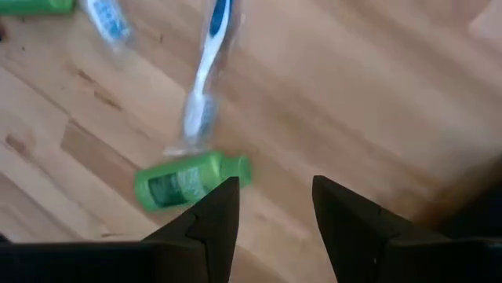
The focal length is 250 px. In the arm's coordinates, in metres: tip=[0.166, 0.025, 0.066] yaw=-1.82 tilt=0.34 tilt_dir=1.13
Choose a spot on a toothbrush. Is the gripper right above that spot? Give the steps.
Toothbrush: pixel (201, 107)
Spot straight below the gripper: (307, 136)
Offset right in the picture ~ -0.074 m
Offset up in the picture ~ 0.020 m
Picture right, in the arm's axes = (cos(yaw), sin(yaw)) = (cos(-1.82), sin(-1.82)) = (-0.247, -0.969)
Picture up, in the arm's axes = (-sin(yaw), cos(yaw)) = (0.969, -0.247)
Move = offset right * picture right + offset up * picture up = -0.074 * (-0.247, -0.969) + 0.020 * (0.969, -0.247) = (0.038, 0.067) m
New position = tip + move = (0.166, 0.025) + (0.038, 0.067) = (0.204, 0.092) m
Length of the move = sqrt(0.038**2 + 0.067**2) = 0.077 m
Lined up (within 0.02 m)? 0.077 >= 0.02, so no
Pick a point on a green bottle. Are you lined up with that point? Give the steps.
Green bottle: pixel (173, 184)
Spot straight below the gripper: (307, 136)
Offset right in the picture ~ -0.094 m
Offset up in the picture ~ -0.038 m
Picture right, in the arm's axes = (cos(yaw), sin(yaw)) = (cos(-1.82), sin(-1.82)) = (-0.247, -0.969)
Picture up, in the arm's axes = (-sin(yaw), cos(yaw)) = (0.969, -0.247)
Move = offset right * picture right + offset up * picture up = -0.094 * (-0.247, -0.969) + (-0.038) * (0.969, -0.247) = (-0.014, 0.100) m
New position = tip + move = (0.166, 0.025) + (-0.014, 0.100) = (0.152, 0.125) m
Length of the move = sqrt((-0.014)**2 + 0.100**2) = 0.101 m
Lined up (within 0.02 m)? 0.101 >= 0.02, so no
